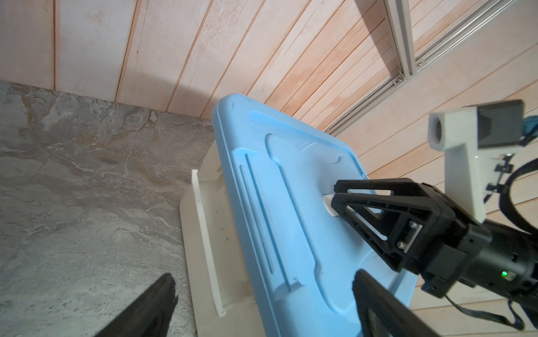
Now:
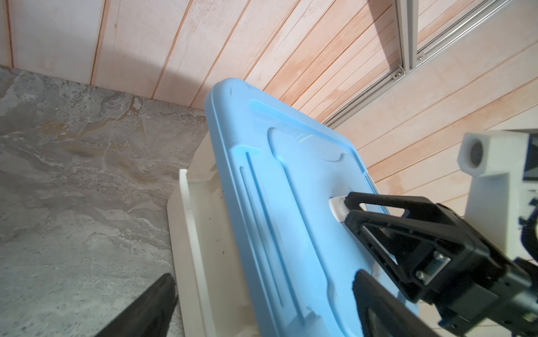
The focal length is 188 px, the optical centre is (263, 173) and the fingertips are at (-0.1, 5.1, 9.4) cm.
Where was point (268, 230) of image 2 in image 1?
[261, 214]
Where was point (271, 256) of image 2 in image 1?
[263, 234]
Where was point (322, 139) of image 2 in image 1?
[320, 144]
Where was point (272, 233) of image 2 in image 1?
[265, 217]
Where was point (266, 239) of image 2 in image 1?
[260, 222]
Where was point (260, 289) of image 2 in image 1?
[254, 261]
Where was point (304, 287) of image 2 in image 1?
[291, 262]
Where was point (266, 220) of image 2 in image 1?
[260, 207]
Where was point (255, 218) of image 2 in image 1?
[251, 205]
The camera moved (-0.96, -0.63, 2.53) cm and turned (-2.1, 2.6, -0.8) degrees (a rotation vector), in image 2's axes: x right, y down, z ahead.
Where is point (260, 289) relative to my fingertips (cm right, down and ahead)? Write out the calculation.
Match in image 1: (254, 261)
Lens distortion: small
Without the rotation = (254, 261) rotated by (2.1, -2.6, 0.8) degrees = (244, 253)
Disparity in y = 253 − 289 = -36 px
Pixels from centre = 253 − 173 = 80 px
Depth = (focal length × move down − pixels from centre × move ahead) / disparity = (188 × (-0.63) − 80 × 2.53) / (-36) = (-118.44 − 202.4) / (-36) = -320.84 / (-36) = 8.9 cm
Right of the camera ≈ -0.1 cm
Down from the camera ≈ 5.1 cm
Offset = (right, down, depth) − fingertips = (-0.1, 5.1, 8.9) − (-0.1, 5.1, 9.4) = (0.0, 0.0, -0.5) cm
If I closed now, would that point be between the fingertips? yes
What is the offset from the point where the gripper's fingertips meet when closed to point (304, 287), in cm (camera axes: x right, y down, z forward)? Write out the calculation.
Match in image 1: (291, 262)
Lens distortion: small
Without the rotation = (291, 262) rotated by (2.1, -2.6, 0.8) degrees = (281, 254)
Disparity in y = 254 − 287 = -33 px
Pixels from centre = 254 − 173 = 81 px
Depth = (focal length × move down − pixels from centre × move ahead) / disparity = (188 × (-0.63) − 81 × 2.53) / (-33) = (-118.44 − 204.93) / (-33) = -323.37 / (-33) = 9.8 cm
Right of the camera ≈ 2.1 cm
Down from the camera ≈ 5.5 cm
Offset = (right, down, depth) − fingertips = (2.1, 5.5, 9.8) − (-0.1, 5.1, 9.4) = (2.2, 0.4, 0.4) cm
If I closed now, would that point be between the fingertips? maybe
